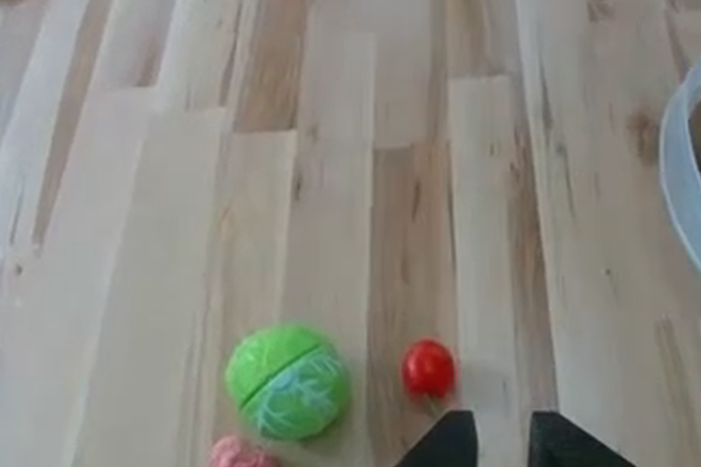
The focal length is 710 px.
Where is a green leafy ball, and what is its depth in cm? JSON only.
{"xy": [287, 372], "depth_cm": 28.0}
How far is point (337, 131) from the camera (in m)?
0.387
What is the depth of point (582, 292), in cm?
33.0
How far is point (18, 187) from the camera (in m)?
0.384
